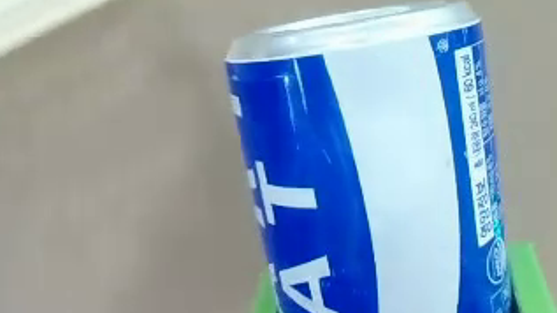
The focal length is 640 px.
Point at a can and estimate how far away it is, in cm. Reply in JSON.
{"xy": [364, 164], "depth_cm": 10.6}
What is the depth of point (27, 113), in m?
0.33
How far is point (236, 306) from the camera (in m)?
0.36
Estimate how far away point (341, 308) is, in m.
0.11
